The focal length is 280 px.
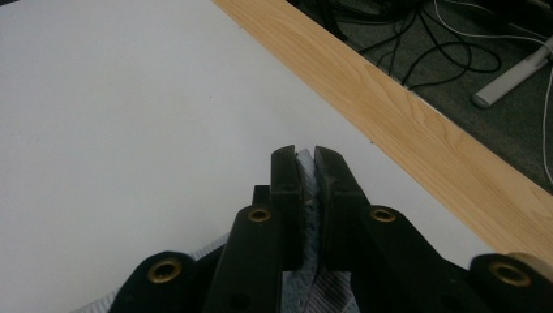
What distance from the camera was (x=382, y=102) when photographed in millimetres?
296

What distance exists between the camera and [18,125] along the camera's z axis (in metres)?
0.246

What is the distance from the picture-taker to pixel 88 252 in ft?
0.631

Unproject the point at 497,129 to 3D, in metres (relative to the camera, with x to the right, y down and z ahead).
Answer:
(0.830, -0.099, 1.054)

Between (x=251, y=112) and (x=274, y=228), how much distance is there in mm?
202

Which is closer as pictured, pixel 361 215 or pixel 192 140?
pixel 361 215

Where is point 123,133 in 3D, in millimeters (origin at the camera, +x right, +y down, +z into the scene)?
(-132, -19, 245)

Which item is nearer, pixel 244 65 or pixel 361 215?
pixel 361 215

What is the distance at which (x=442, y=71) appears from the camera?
1.212 m

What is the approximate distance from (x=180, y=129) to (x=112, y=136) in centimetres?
5.8

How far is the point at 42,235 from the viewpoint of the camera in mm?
197

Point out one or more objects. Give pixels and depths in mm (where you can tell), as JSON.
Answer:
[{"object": "cloth", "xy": [309, 196]}, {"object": "grey floor", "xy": [458, 59], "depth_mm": 1256}, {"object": "wooden strip", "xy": [406, 118], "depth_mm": 286}]

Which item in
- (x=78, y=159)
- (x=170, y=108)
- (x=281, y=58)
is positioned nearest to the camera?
(x=78, y=159)

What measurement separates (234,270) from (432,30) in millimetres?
1636

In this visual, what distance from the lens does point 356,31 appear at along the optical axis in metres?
1.328

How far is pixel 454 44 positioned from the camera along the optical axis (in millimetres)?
1306

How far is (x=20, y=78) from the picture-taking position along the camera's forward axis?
0.275 meters

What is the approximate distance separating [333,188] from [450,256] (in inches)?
6.71
